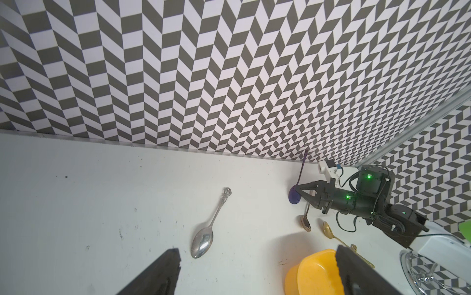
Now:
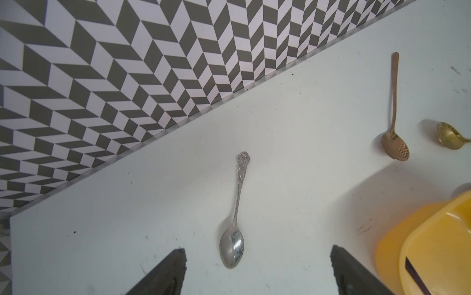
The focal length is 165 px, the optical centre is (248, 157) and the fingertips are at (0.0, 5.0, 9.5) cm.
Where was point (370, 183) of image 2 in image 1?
[290, 238]
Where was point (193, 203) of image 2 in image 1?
[182, 202]
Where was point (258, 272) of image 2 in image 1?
[213, 268]
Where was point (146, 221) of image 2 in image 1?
[138, 198]
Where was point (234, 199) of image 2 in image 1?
[213, 213]
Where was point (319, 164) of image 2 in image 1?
[267, 216]
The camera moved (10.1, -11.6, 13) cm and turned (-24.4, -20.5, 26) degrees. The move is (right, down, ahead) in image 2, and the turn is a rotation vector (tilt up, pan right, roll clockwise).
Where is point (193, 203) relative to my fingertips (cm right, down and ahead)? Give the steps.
Same point in image 1: (182, 202)
Lens distortion: small
Corrected for the turn = (182, 202) rotated by (24.4, 20.5, -26) degrees = (253, 141)
Parallax in y = 141 - 203 = -62 px
Pixels from centre = 141 - 157 = -16 px
Depth = (focal length * move down - pixels from centre * move ahead) / parallax = (165 * (-11.6) - (-16) * 13) / (-62) = (-1914 - (-208)) / (-62) = -1706 / (-62) = 27.5 cm
Right of the camera ~ -9.2 cm
Down from the camera ~ 7.2 cm
From the fingertips = (right, down, depth) - fingertips = (-9.2, 7.2, 27.5) - (0.0, 5.0, 9.5) = (-9.2, 2.2, 18.0) cm
If I closed now, would that point be between the fingertips? no
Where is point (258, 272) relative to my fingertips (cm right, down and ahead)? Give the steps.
Same point in image 1: (213, 268)
Lens distortion: small
Corrected for the turn = (213, 268) rotated by (24.4, 20.5, -26) degrees = (303, 179)
Parallax in y = 179 - 272 = -93 px
Pixels from centre = 179 - 157 = 22 px
Depth = (focal length * move down - pixels from centre * move ahead) / parallax = (165 * (-11.6) - 22 * 13) / (-93) = (-1914 - 286) / (-93) = -2200 / (-93) = 23.7 cm
Right of the camera ~ 1.2 cm
Down from the camera ~ 15.3 cm
From the fingertips = (right, down, depth) - fingertips = (1.2, 15.3, 23.7) - (0.0, 5.0, 9.5) = (1.2, 10.3, 14.2) cm
If I closed now, would that point be between the fingertips? no
